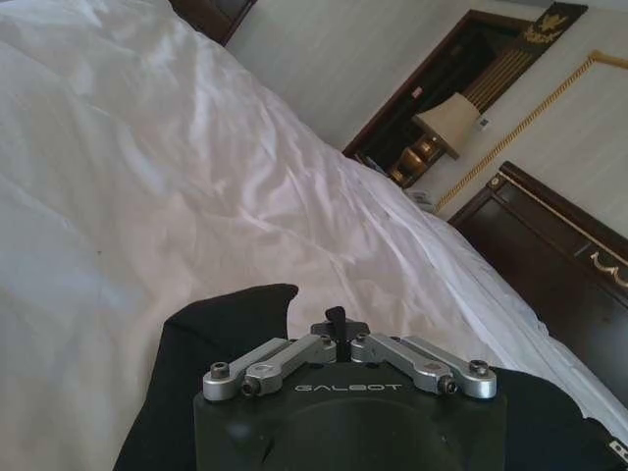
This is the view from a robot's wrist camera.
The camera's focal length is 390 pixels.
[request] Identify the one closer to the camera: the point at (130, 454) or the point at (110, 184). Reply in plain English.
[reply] That would be the point at (130, 454).
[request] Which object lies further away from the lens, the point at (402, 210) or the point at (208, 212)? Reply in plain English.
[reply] The point at (402, 210) sits farther back.
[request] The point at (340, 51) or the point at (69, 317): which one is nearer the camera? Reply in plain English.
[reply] That would be the point at (69, 317).
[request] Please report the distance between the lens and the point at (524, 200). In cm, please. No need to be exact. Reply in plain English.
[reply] 223 centimeters or so.
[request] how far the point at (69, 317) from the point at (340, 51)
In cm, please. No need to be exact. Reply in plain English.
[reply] Approximately 367 centimeters.
